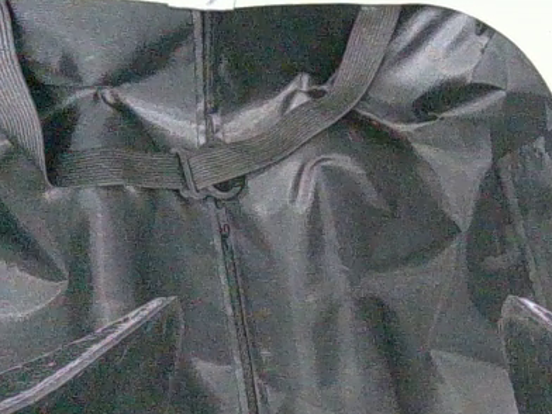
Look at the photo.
**depth from camera for pixel (325, 299)
Answer in a sentence.**
Pixel (325, 299) appears at a camera distance of 323 mm.

**depth from camera for pixel (483, 183)
Answer in a sentence.**
Pixel (483, 183) appears at a camera distance of 348 mm.

**depth from camera for pixel (24, 358)
Answer in a sentence.**
Pixel (24, 358) appears at a camera distance of 291 mm.

**depth from camera for pixel (128, 397)
Answer in a sentence.**
Pixel (128, 397) appears at a camera distance of 115 mm.

**depth from camera for pixel (413, 35)
Answer in a sentence.**
Pixel (413, 35) appears at a camera distance of 327 mm.

**depth from camera for pixel (82, 285)
Answer in a sentence.**
Pixel (82, 285) appears at a camera distance of 305 mm.

**how about pixel (140, 359), is it farther than 220 mm from the camera
(yes/no)**
no

**How far would I have to move to get from pixel (24, 358) to pixel (413, 35) in a straight line? Answer in a sentence.**
The distance of pixel (24, 358) from pixel (413, 35) is about 278 mm.

